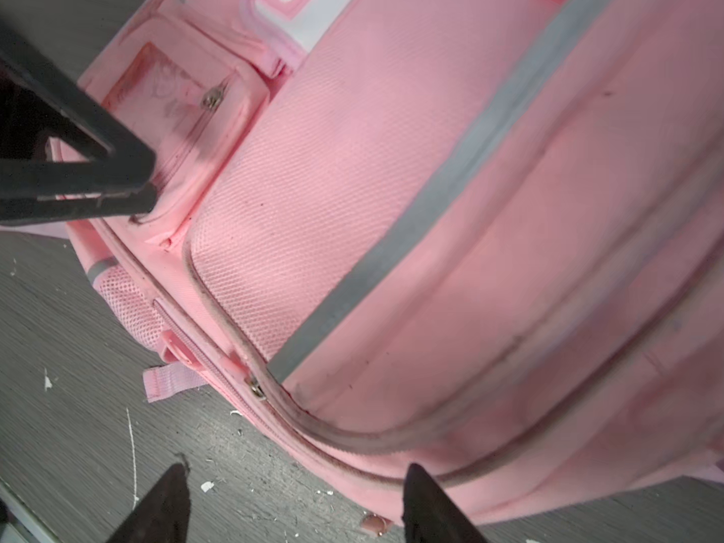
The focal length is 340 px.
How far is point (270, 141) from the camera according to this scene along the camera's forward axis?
145mm

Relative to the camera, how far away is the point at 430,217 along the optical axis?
0.365ft

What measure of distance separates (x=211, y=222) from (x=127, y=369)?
0.215 meters

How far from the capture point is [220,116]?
0.174 metres

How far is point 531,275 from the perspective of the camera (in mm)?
116

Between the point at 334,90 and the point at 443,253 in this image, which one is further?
the point at 334,90

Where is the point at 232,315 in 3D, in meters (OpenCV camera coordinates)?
(-0.056, 0.018, 0.138)

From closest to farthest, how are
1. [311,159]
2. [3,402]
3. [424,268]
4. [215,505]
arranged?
[424,268]
[311,159]
[215,505]
[3,402]

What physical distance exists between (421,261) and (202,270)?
95 mm

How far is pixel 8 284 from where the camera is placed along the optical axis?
0.301m

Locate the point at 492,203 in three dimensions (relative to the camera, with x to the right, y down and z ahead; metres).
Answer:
(0.039, -0.020, 0.116)

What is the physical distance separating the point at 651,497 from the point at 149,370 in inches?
13.74

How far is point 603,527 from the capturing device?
0.222m

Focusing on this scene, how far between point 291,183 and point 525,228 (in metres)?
0.086

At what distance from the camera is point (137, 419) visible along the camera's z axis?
10.33 inches

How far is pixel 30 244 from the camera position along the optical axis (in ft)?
0.995

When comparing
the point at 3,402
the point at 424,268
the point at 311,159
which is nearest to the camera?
the point at 424,268

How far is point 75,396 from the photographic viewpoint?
272 mm

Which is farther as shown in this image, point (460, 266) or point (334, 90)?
point (334, 90)

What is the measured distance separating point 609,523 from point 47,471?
437mm

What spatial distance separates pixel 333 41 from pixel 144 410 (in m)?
0.293

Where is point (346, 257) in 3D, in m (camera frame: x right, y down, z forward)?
(-0.007, -0.005, 0.131)

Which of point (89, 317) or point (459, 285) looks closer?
point (459, 285)
